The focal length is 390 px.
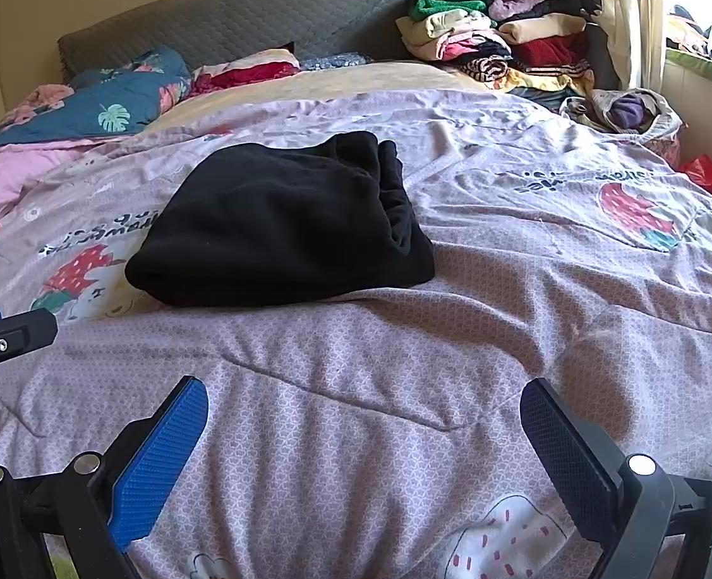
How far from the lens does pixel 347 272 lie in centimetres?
23.8

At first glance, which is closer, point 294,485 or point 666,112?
point 294,485

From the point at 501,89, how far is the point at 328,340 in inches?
64.17

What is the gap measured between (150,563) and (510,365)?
0.672 feet

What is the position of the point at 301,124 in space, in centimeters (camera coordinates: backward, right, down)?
(-66.0, -10.1, -30.0)

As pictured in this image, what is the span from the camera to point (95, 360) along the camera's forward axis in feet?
0.71

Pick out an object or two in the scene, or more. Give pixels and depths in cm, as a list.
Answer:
- grey headboard [235,18]: 164.6 cm

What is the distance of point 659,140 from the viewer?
1.04m

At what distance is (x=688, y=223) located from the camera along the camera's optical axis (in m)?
0.29

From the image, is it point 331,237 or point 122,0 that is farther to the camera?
point 122,0

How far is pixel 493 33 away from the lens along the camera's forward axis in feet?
4.52

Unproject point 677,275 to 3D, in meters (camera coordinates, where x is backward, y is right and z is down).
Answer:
(-0.232, 0.257, -0.008)

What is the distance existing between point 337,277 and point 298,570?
0.17 meters

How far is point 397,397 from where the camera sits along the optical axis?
0.617 feet

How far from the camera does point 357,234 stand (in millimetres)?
231

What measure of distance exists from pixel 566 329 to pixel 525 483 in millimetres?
96

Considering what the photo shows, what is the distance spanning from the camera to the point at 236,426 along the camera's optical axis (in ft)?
0.60

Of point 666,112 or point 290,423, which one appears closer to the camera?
point 290,423
